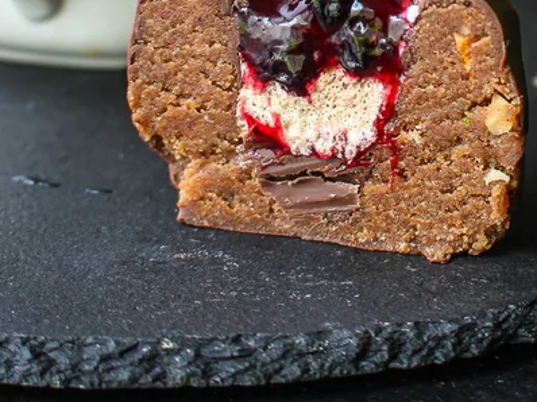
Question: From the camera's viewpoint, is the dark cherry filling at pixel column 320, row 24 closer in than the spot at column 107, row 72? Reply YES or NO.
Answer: YES.

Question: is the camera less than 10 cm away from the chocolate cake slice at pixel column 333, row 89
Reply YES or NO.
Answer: NO.

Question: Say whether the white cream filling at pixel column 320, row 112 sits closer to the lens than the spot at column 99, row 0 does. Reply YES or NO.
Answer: YES.

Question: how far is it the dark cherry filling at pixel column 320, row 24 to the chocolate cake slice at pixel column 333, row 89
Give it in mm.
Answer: Straight line: 11 mm.

